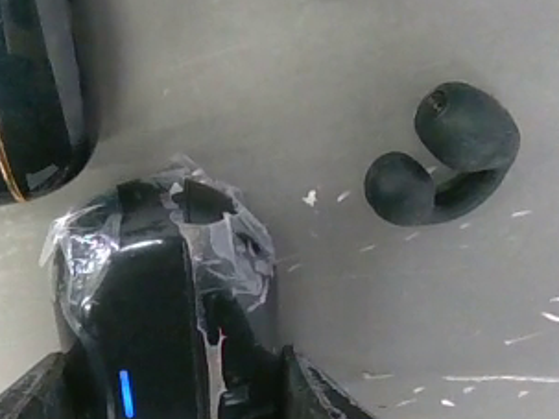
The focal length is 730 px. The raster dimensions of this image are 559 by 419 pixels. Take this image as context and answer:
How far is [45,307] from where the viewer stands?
0.457ft

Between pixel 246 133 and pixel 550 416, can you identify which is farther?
pixel 550 416

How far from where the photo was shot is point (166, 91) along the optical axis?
0.126m

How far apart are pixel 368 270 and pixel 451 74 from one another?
39mm

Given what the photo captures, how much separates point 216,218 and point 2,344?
0.058 m

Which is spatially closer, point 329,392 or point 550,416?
point 329,392

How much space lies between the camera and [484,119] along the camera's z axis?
123 mm

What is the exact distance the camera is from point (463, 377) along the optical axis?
155mm

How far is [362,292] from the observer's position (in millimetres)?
145

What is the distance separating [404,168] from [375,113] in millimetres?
12

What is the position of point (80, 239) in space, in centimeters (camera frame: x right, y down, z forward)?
(-3.2, 0.5, 11.5)

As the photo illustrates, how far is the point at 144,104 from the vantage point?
12.7cm

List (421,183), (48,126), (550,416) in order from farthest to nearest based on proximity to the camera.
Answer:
(550,416) > (421,183) > (48,126)

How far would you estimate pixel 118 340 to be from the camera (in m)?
0.117

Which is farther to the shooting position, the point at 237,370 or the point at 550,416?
the point at 550,416

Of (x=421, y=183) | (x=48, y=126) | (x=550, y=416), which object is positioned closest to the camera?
(x=48, y=126)

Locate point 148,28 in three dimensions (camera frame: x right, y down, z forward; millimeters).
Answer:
(-22, -30, 122)

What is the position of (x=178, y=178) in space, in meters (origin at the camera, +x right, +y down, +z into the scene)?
(-0.018, -0.005, 0.126)

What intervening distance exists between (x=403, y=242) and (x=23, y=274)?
0.074m

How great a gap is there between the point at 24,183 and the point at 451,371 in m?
0.095

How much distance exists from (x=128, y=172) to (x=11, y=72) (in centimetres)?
3.3

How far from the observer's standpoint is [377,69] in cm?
12.9

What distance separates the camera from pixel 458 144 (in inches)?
4.85
